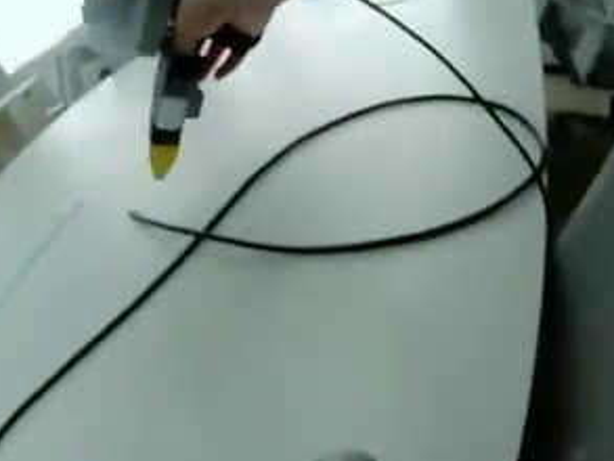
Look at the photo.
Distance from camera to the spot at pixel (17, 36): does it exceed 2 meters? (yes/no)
yes

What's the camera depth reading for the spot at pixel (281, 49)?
0.798 meters

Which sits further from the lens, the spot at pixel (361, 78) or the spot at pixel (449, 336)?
the spot at pixel (361, 78)

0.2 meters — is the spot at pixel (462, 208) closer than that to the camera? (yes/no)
no

